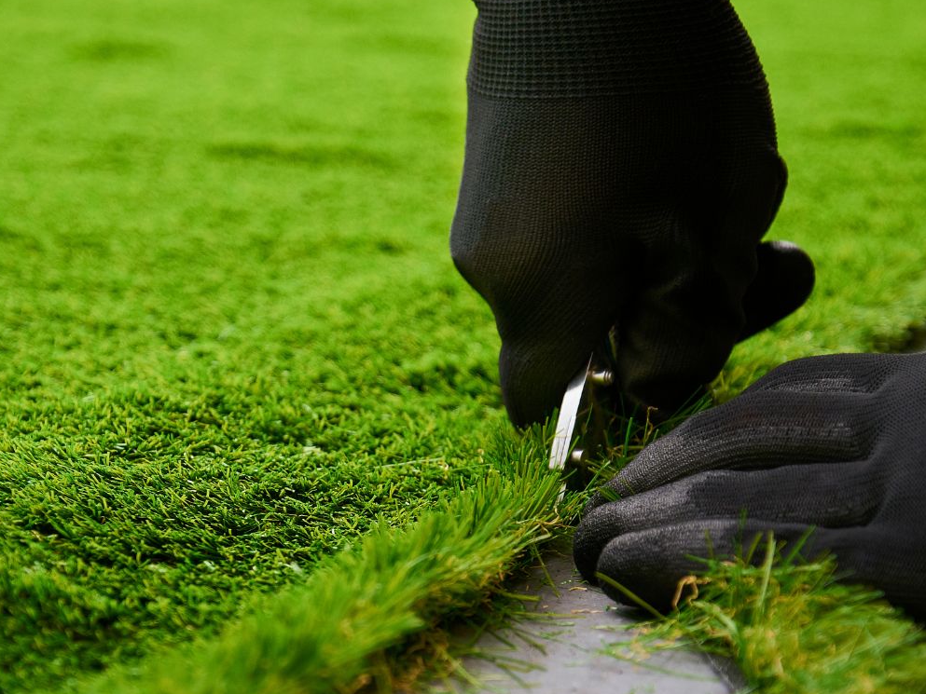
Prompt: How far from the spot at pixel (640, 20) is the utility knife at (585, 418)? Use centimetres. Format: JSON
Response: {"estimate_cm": 13.0}

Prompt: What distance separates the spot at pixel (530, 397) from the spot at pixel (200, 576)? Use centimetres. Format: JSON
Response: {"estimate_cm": 13.5}

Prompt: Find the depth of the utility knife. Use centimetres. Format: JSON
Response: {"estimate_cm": 57.1}

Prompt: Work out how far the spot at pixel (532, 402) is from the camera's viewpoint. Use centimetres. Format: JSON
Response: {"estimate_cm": 57.1}

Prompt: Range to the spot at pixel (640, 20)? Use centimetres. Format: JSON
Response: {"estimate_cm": 54.4}

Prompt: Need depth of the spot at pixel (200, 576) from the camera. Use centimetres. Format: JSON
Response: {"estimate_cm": 50.3}

